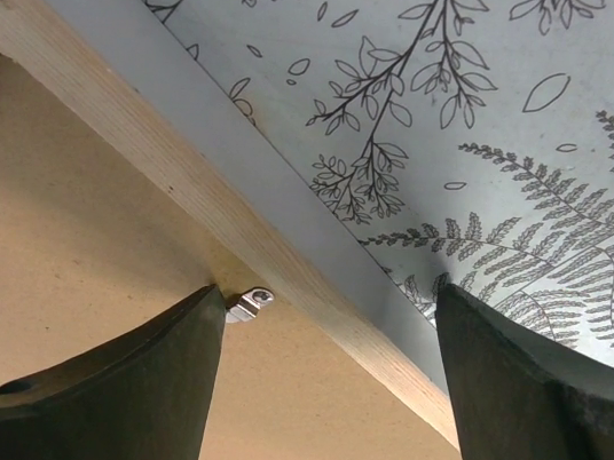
The estimated depth of pixel 37,236 from the camera is 5.7 inches.
The distance separating pixel 380,74 and pixel 492,41 is roughly 0.9 inches.
Measured point to point, pixel 109,235 and pixel 481,52 are 4.1 inches apart.
